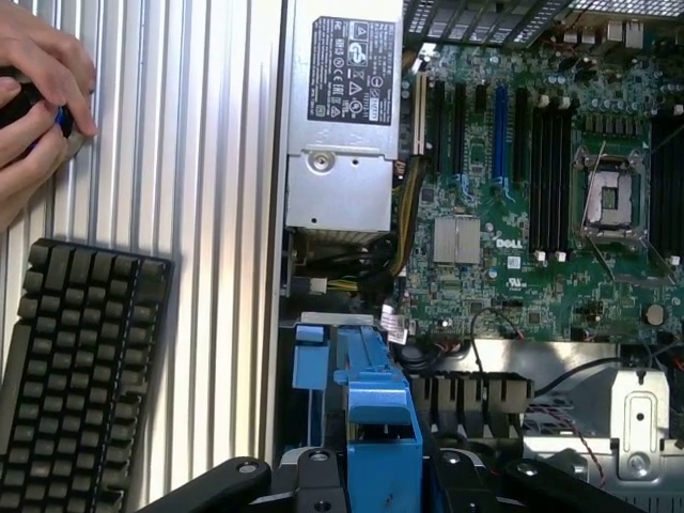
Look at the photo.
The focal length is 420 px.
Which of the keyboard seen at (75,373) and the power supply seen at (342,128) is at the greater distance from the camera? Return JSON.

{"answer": "keyboard"}

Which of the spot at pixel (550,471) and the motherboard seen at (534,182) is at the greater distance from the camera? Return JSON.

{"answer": "motherboard seen at (534,182)"}

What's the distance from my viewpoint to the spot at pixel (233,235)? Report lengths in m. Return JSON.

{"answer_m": 0.406}

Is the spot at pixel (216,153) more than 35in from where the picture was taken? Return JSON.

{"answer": false}

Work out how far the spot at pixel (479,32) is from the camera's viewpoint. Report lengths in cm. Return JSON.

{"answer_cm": 38.7}

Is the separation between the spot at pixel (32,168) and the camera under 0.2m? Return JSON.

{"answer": false}

